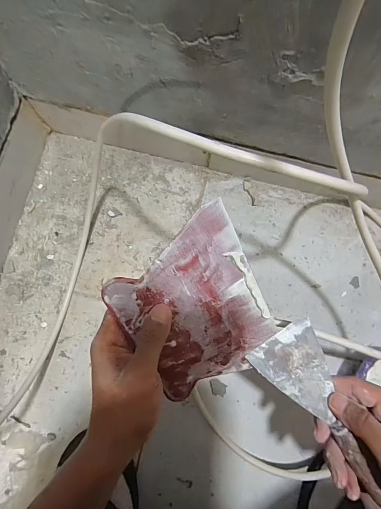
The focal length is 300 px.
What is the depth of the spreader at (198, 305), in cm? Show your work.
Edge pixels: (167, 246), (248, 368)
Physical size ≈ 13.0 cm
Apparent size = √((248 - 167)² + (368 - 246)²) = 146 px
Depth = focal length · physical size / apparent size = 300 · 13.0 / 146 = 26.7 cm
